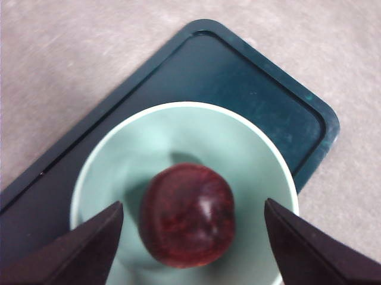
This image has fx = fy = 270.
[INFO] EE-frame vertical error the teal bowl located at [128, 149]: Up 0.2 in.
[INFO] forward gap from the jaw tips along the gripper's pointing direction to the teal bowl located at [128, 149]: 2.3 in.
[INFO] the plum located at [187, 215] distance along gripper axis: 0.9 in.
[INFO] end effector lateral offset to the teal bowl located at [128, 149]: Left 1.7 in.
